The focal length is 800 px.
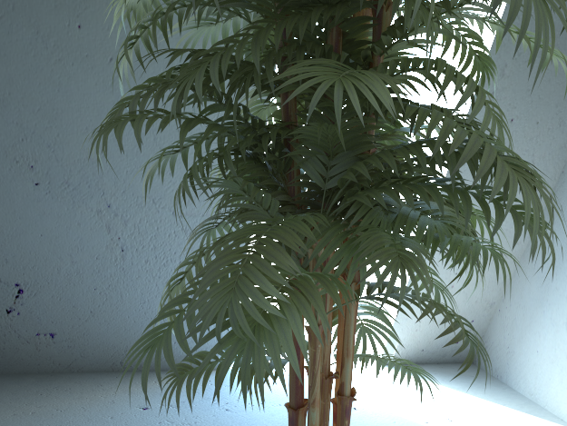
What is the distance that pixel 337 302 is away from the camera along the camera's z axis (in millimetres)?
1131

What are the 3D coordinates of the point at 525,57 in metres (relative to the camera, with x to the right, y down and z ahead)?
(0.77, -0.49, 2.53)

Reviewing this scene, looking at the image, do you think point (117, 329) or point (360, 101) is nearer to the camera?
point (360, 101)

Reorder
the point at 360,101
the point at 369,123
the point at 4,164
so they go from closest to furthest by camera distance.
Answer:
the point at 360,101
the point at 369,123
the point at 4,164

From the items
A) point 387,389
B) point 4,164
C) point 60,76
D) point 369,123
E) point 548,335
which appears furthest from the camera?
point 387,389

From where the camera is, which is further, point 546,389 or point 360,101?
point 546,389

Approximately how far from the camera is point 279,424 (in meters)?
2.71

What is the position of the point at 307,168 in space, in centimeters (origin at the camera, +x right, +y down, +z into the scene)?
(4, -7, 136)

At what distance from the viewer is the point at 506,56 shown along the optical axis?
252 centimetres

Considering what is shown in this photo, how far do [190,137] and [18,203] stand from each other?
133 cm

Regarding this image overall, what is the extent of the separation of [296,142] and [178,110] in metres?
0.22

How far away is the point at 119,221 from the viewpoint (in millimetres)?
2760

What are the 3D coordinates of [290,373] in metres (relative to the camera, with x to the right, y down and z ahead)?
(0.01, 0.30, 1.49)

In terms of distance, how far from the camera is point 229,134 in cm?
147

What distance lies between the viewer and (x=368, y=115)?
1.36 meters

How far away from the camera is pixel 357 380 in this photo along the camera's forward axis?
10.7ft

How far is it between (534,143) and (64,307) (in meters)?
1.80

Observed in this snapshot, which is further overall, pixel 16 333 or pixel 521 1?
pixel 16 333

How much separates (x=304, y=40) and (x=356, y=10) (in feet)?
0.46

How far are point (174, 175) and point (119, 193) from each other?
195 millimetres

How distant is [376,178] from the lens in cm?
124

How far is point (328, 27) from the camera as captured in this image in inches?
55.6

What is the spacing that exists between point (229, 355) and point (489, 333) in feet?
8.52
